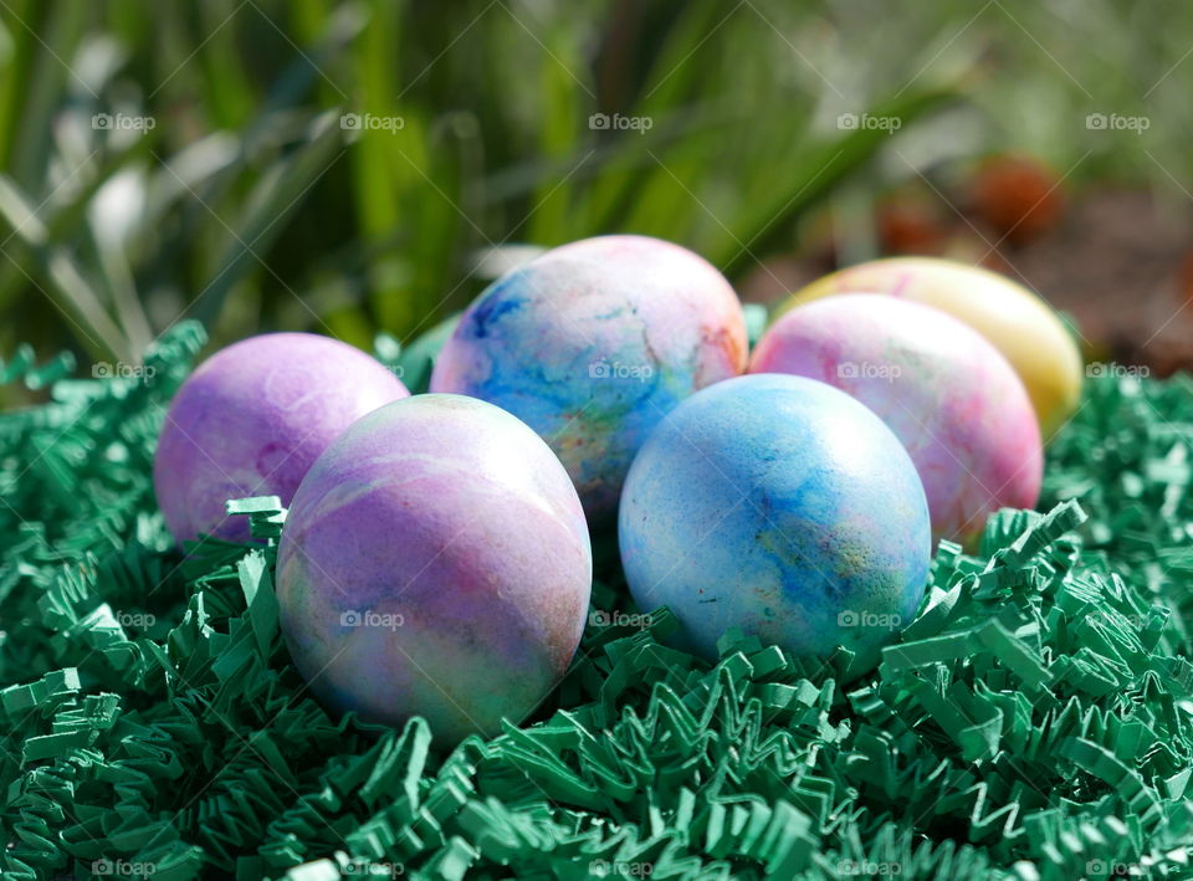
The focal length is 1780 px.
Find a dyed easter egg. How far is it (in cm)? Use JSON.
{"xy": [434, 567], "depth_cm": 24.9}
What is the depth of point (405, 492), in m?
0.252
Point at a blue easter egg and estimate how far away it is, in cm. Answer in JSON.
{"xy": [776, 521], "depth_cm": 26.1}
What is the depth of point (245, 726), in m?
0.257
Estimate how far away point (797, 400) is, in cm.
27.0
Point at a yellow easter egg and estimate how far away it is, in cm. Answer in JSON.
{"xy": [984, 314], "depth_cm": 32.7}
